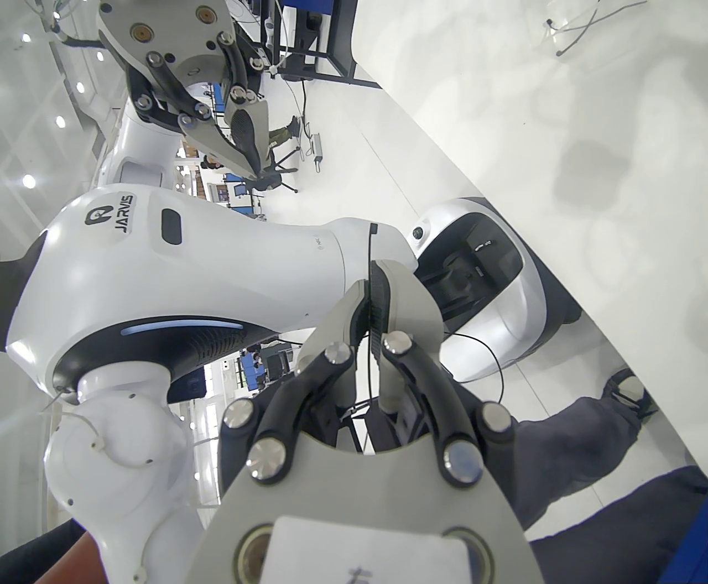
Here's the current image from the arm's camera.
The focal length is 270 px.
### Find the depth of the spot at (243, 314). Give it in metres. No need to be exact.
Somewhere near 0.38 metres.

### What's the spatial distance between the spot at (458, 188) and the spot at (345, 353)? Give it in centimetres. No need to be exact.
My estimate is 135 centimetres.

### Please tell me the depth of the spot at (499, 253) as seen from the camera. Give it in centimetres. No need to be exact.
Around 82 centimetres.

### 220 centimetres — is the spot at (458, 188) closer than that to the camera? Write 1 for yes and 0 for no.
1

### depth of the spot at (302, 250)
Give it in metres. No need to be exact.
Looks like 0.46 metres.

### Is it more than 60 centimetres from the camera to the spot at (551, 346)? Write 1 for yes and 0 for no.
1

